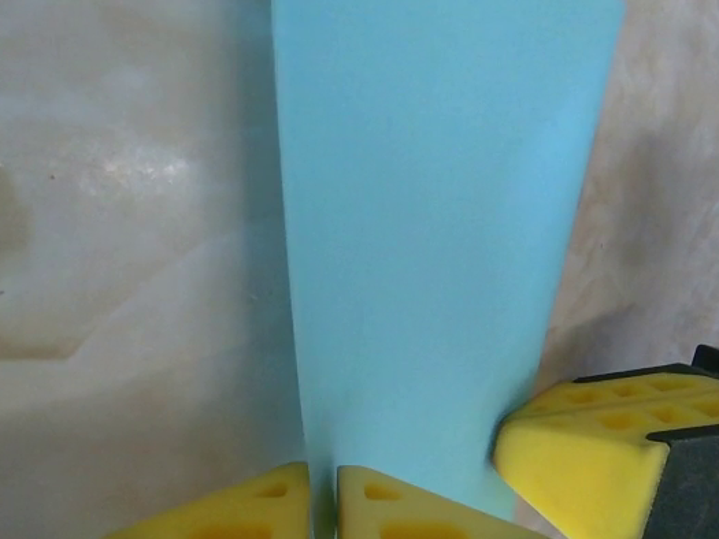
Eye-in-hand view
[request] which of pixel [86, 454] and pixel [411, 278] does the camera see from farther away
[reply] pixel [411, 278]
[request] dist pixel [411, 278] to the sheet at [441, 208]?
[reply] approximately 15 mm
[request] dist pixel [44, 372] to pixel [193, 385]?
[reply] approximately 22 mm
